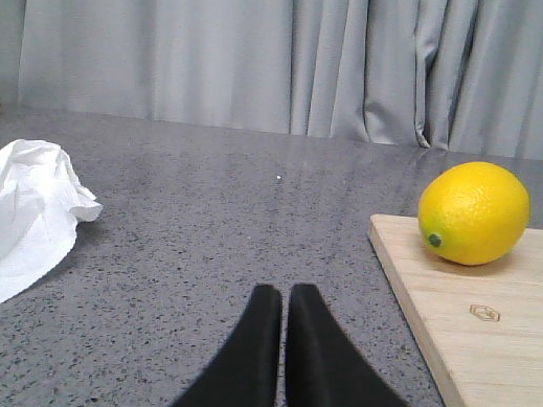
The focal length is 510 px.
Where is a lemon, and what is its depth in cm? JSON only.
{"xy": [472, 212], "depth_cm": 32.7}
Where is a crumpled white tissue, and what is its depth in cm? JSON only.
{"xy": [16, 215], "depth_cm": 34.2}
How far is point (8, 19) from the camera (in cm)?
68.3
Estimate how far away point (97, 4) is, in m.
0.68
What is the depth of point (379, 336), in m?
0.30
